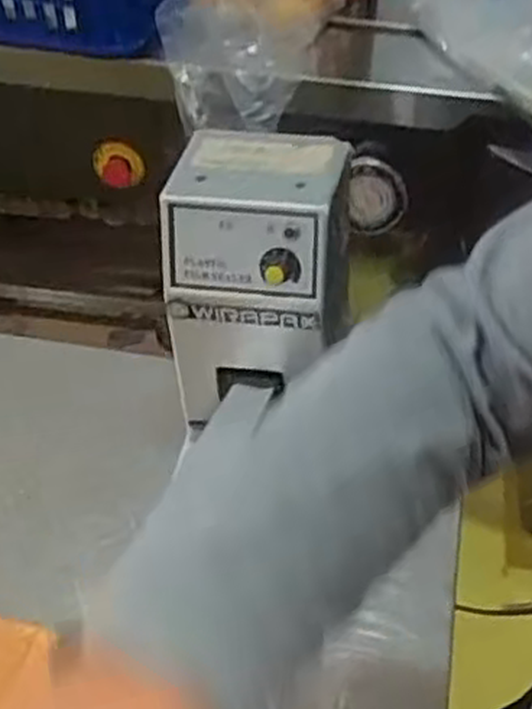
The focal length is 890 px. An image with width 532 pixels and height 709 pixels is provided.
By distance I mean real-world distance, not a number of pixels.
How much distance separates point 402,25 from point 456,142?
0.220 metres

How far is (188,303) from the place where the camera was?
57.0 cm

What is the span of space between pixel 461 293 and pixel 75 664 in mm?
181

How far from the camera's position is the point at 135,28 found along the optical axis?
1.172m

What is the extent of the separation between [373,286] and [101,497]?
2.367 ft

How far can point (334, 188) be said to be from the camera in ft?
1.799

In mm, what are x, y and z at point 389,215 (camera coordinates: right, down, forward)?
(156, -172, 1119)

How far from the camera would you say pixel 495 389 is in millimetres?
294

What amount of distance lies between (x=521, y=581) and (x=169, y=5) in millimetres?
810

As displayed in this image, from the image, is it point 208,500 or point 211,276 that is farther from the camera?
point 211,276

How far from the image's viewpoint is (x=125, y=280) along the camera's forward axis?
6.357ft

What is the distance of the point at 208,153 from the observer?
0.585 metres

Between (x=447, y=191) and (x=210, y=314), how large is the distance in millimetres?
726

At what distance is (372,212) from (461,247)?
248 millimetres

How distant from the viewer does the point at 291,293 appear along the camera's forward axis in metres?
0.558

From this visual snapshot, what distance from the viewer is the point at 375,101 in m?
1.091

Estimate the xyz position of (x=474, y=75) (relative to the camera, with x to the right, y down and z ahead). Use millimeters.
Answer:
(256, -338, 1096)

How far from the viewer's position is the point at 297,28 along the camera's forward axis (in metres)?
1.120

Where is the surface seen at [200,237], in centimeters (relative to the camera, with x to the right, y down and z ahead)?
(-3.9, -7.1, 55.8)
